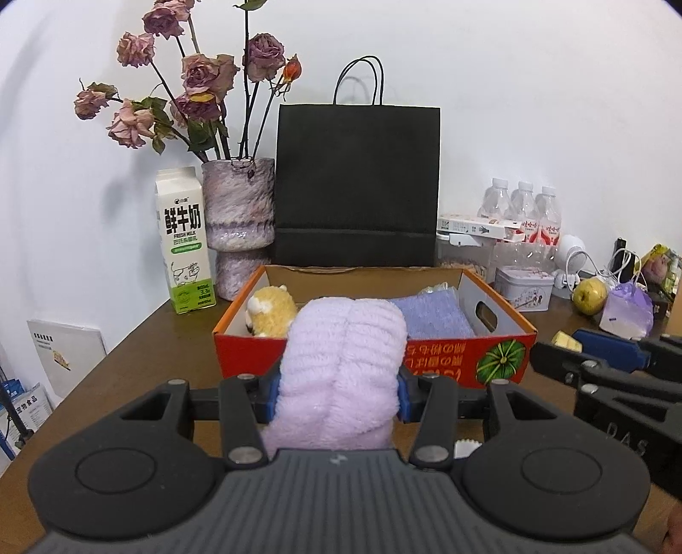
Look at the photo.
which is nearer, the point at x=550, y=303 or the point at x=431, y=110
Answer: the point at x=431, y=110
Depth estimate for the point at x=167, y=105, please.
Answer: 46.3 cm
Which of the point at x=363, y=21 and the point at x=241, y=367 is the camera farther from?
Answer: the point at x=363, y=21
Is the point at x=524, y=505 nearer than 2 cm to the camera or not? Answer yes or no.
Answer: no
